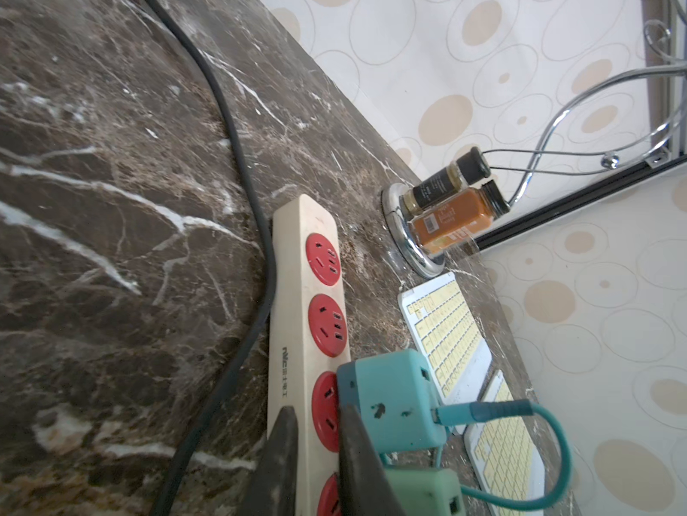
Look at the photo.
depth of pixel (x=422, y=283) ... 422 millimetres
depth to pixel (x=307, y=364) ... 150 millimetres
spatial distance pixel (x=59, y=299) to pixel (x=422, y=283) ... 388 millimetres
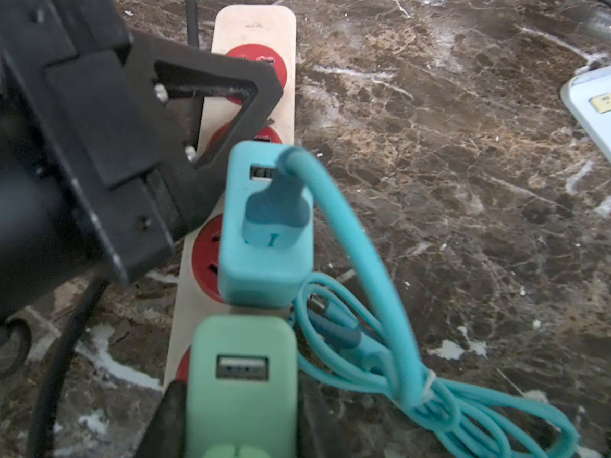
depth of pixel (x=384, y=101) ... 211 millimetres
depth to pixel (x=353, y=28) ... 229 millimetres
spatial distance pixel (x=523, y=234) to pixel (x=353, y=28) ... 148 millimetres
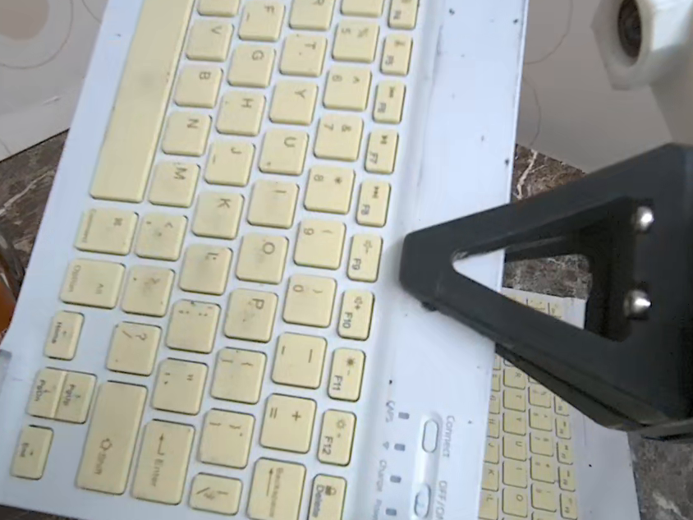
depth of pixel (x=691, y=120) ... 164 millimetres
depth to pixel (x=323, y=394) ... 153 millimetres
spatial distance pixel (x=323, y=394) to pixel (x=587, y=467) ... 238 millimetres
